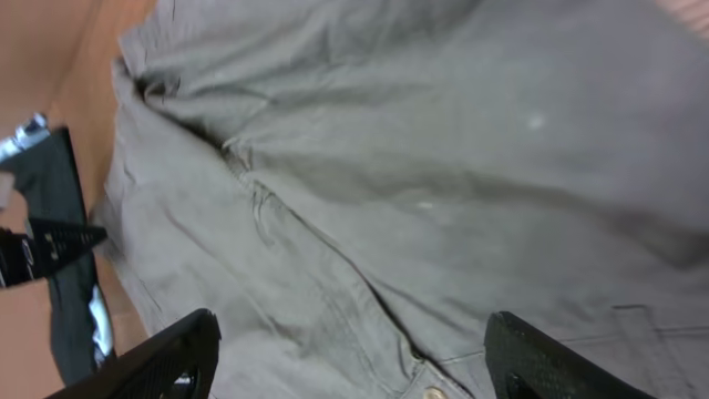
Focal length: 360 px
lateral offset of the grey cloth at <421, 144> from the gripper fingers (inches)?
Roughly 1.6 in right for the grey cloth at <421, 144>.
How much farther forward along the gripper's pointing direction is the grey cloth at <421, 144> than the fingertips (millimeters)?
About 140 mm along the axis.
